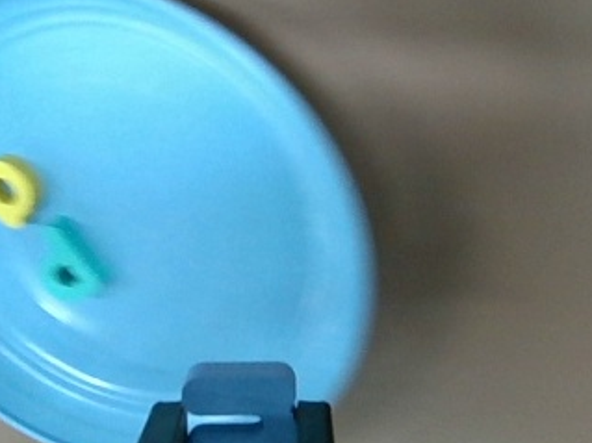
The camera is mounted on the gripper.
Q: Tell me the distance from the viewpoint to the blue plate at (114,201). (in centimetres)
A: It's roughly 26.2 centimetres from the lens.
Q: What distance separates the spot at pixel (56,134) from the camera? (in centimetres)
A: Around 25.5 centimetres.
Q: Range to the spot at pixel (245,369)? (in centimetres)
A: The depth is 15.2 centimetres.
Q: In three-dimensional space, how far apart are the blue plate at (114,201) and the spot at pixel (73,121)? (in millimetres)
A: Best guess: 32 millimetres.
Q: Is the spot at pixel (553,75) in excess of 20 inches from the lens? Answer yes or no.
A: no
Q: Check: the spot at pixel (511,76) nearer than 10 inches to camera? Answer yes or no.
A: yes
